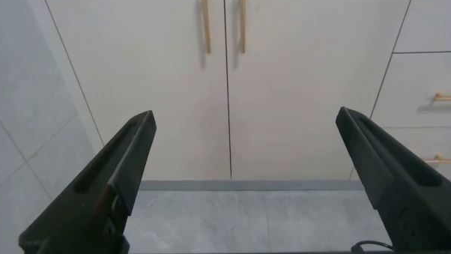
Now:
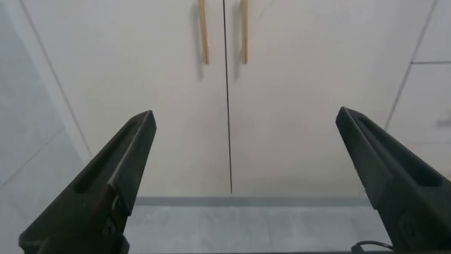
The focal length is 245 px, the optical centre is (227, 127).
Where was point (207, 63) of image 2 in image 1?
[209, 52]
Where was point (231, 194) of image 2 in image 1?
[231, 177]
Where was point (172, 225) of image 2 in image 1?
[176, 208]
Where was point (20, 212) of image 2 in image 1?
[42, 186]
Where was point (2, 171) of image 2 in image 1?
[27, 148]
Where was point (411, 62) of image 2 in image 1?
[393, 52]
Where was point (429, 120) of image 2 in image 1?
[412, 106]
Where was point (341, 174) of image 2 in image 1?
[333, 158]
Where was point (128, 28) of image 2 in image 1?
[138, 21]
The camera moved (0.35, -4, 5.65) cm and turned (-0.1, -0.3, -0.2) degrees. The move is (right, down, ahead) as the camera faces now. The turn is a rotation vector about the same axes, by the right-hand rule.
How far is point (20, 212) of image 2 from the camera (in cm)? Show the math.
Match in image 1: (42, 186)
Lens distortion: small
With the camera's turn undone = (42, 186) rotated by (0.1, 0.3, 0.2) degrees = (44, 185)
Disparity in y = 185 - 212 = -27 px
Pixels from centre = 185 - 127 = 58 px
Depth = (focal length · move down - pixels from centre · move ahead) / disparity = (245 · (-4) - 58 · 5.65) / (-27) = (-980 - 327.7) / (-27) = -1307.7 / (-27) = 48.4 cm
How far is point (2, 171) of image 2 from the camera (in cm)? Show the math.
Match in image 1: (27, 148)
Lens distortion: small
With the camera's turn undone = (27, 148) rotated by (0.1, 0.3, 0.2) degrees = (29, 147)
Disparity in x = 29 - 2 = 27 px
Pixels from centre = 29 - 227 = -198 px
Depth = (focal length · move right - pixels from centre · move ahead) / disparity = (245 · 0.35 - (-198) · 5.65) / 27 = (85.75 - (-1118.7)) / 27 = 1204.45 / 27 = 44.6 cm
